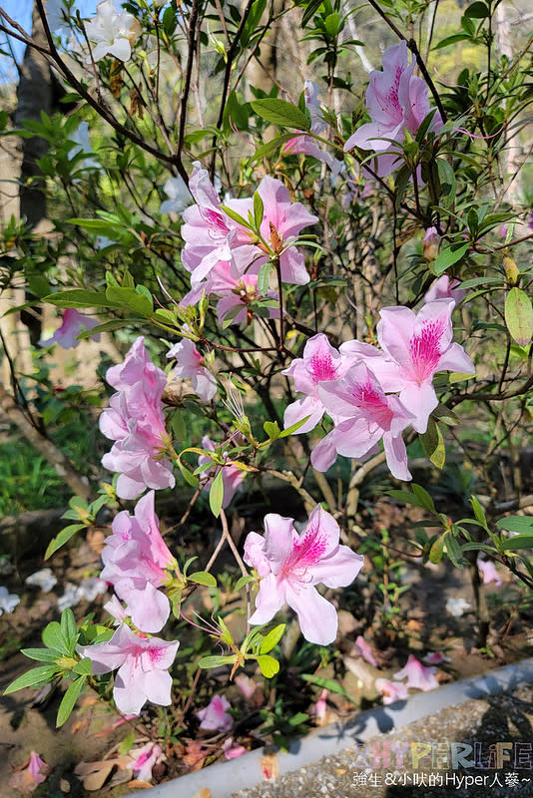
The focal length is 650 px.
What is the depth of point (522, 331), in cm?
46.3
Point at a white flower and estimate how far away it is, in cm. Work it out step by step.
Position in the image: (83, 147)
Opposite edges: (78, 125), (88, 168)
Size in pixels = sqrt((88 - 78)^2 + (168 - 125)^2) = 44 px
True size: about 5.6 cm
Distance from the camera = focal length * true size / size in pixels = 650 * 5.6 / 44 = 82.7 cm
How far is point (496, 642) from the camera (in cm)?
93.4
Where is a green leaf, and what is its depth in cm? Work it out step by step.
Position in the image: (78, 298)
Opposite edges: (43, 297), (112, 303)
Size in pixels = sqrt((112 - 43)^2 + (303 - 297)^2) = 69 px
True size: about 4.8 cm
Distance from the camera = focal length * true size / size in pixels = 650 * 4.8 / 69 = 45.2 cm
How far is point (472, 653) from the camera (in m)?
0.943
